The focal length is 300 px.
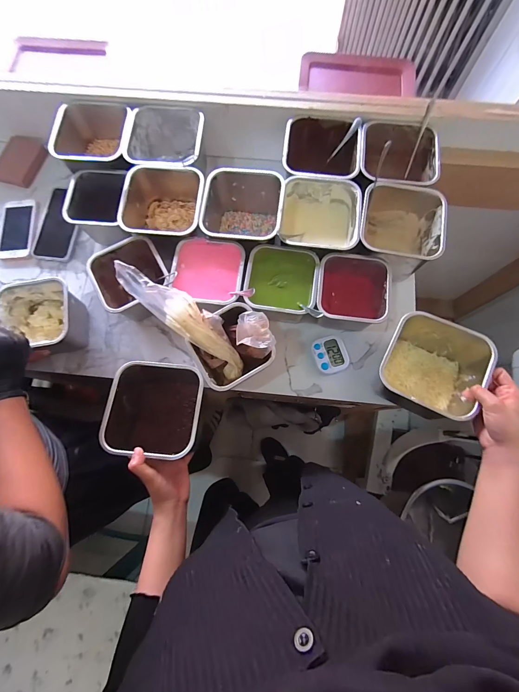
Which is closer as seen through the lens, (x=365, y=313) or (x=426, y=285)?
(x=365, y=313)

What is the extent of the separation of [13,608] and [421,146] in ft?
2.825

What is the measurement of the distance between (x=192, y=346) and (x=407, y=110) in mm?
578

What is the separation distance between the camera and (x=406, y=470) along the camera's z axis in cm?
108.7

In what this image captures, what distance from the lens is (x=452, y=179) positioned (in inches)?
40.06

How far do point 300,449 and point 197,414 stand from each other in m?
0.987

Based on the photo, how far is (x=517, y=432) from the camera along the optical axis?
381mm

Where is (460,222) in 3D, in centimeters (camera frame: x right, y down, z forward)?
(73.8, -45.2, 109.9)

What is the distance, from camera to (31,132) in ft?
2.316

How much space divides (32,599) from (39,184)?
2.473 feet

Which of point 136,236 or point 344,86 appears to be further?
point 344,86

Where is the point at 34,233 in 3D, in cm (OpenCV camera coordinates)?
(-47.0, -23.5, 62.4)

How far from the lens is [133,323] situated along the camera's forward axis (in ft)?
1.904

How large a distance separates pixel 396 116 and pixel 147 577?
0.834 metres

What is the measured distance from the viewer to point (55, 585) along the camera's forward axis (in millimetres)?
299

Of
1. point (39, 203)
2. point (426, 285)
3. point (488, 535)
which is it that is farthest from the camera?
point (426, 285)

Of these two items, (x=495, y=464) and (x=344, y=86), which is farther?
(x=344, y=86)

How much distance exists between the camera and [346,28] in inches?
45.11

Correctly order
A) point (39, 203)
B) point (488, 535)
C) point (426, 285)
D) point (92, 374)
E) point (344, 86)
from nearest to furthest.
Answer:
point (488, 535) < point (92, 374) < point (39, 203) < point (344, 86) < point (426, 285)

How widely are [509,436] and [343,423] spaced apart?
968 millimetres

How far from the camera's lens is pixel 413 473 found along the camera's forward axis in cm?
107.7

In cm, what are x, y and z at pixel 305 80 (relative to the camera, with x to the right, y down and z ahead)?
(14.5, -84.2, 95.0)

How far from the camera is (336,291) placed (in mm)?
547
